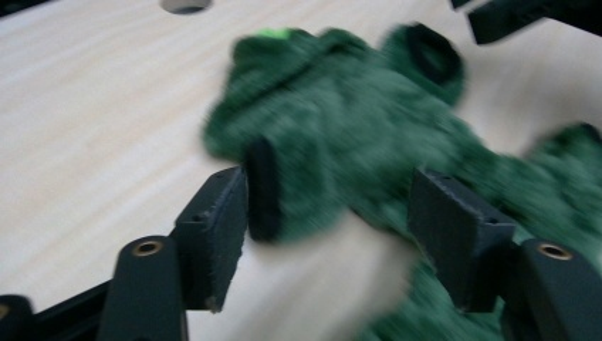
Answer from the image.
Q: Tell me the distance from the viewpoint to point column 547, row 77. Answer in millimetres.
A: approximately 272 mm
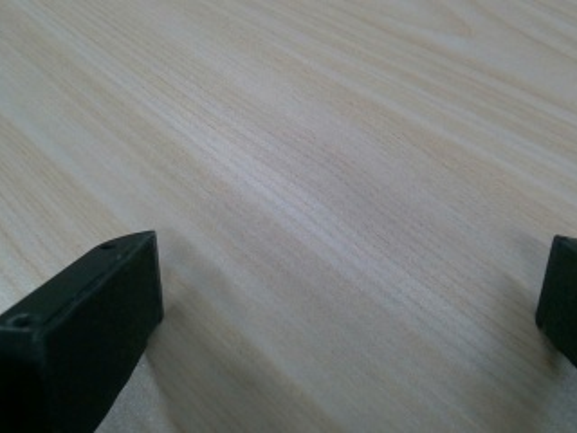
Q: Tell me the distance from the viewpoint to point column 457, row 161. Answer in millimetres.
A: approximately 116 mm
